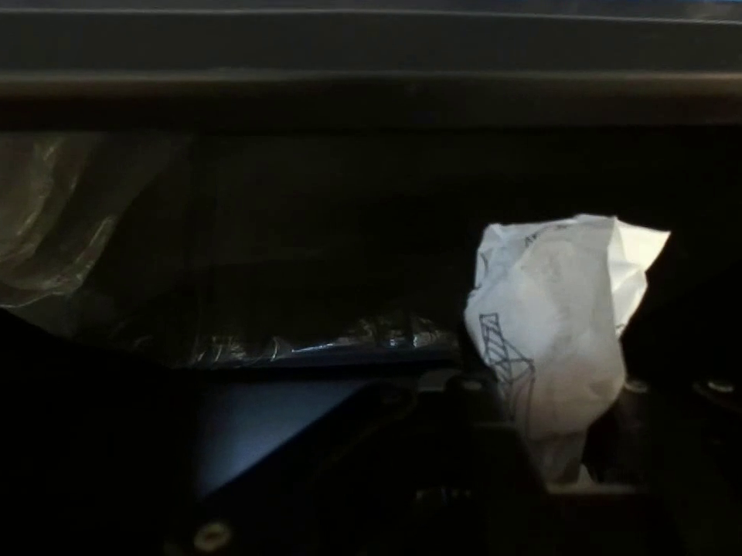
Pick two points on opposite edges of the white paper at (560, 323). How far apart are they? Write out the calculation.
Physical size ≈ 3.7 cm
Opposite edges: (469, 296), (617, 341)
Apparent size = √((617 - 469)² + (341 - 296)²) = 155 px
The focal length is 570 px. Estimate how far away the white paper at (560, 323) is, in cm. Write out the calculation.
Depth = focal length · physical size / apparent size = 570 · 3.7 / 155 = 13.6 cm
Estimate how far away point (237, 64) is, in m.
0.123
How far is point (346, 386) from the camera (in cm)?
53.8
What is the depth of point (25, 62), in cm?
11.9
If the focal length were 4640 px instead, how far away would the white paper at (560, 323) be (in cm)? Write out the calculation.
Depth = focal length · physical size / apparent size = 4640 · 3.7 / 155 = 110.8 cm
